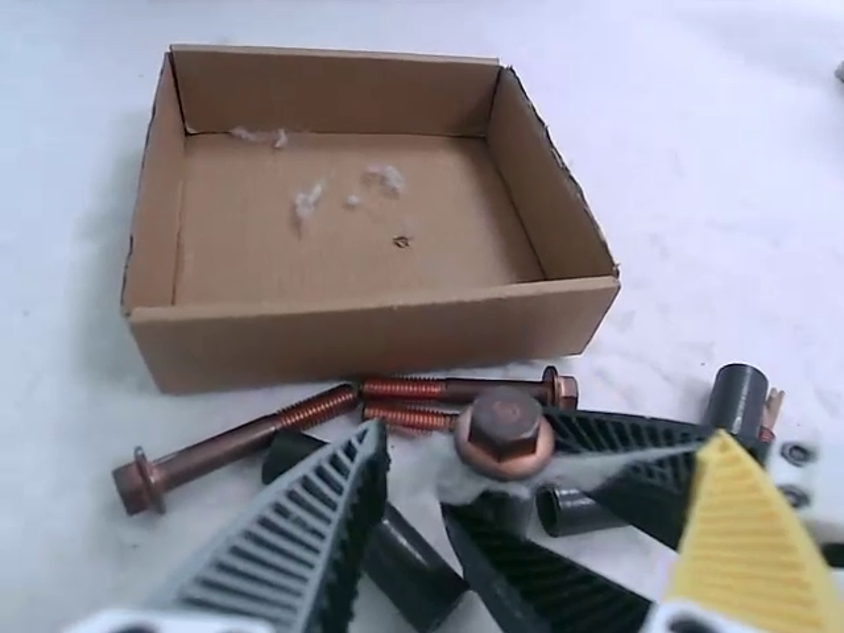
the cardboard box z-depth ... 19.8 cm
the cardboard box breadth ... 15.8 cm
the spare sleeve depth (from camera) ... 20.8 cm
